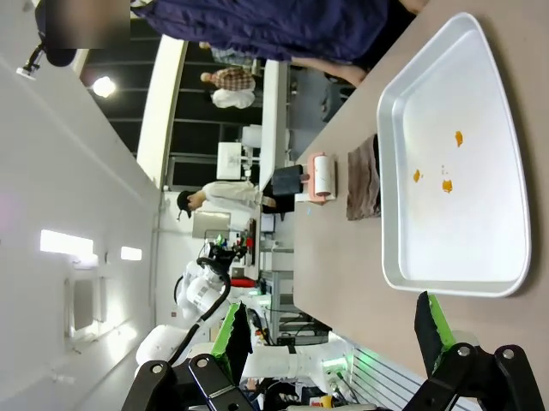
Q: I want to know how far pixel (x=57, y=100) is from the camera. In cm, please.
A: ~222.5 centimeters
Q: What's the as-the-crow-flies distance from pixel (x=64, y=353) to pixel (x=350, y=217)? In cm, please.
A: ~286.8 centimeters
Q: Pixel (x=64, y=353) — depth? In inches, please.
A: ~88.0 inches
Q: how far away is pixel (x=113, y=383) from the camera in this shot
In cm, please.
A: ~318.2 centimeters
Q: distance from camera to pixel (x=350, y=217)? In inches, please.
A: ~26.9 inches
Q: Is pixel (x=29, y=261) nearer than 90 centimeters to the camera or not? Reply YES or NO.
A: NO
